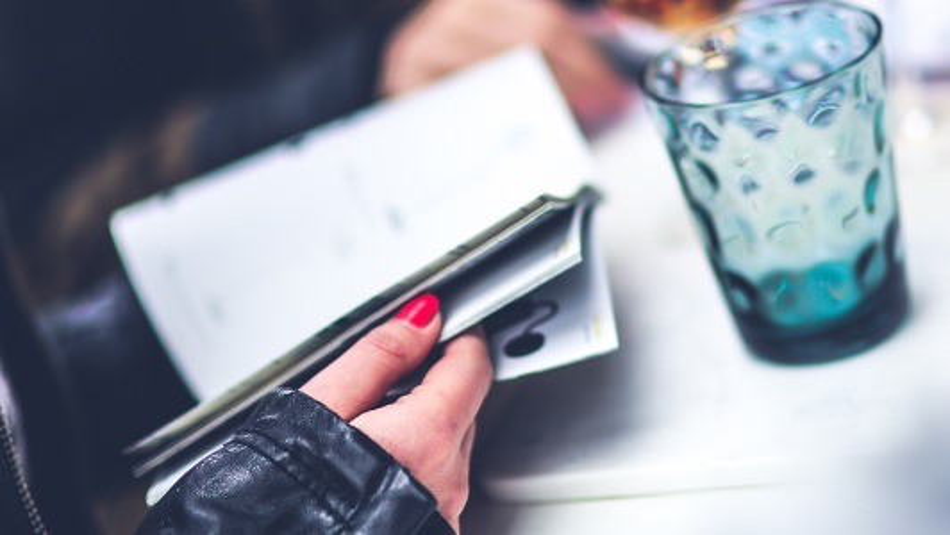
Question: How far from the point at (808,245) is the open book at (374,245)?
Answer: 0.166 m

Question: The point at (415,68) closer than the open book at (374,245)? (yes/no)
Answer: no

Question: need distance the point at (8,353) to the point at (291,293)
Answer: 0.099 m

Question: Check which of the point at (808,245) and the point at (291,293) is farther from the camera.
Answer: the point at (291,293)

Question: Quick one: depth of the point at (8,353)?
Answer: 0.313 m

